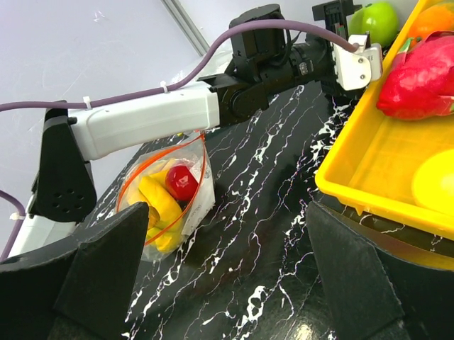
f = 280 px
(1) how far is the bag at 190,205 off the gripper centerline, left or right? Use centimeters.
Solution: The TCP must translate sideways to align with the bag at 190,205, by 5.9 cm left.
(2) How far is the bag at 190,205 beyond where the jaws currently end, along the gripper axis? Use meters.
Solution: Along the gripper's pointing direction, the bag at 190,205 lies ahead of the fingertips by 0.159 m.
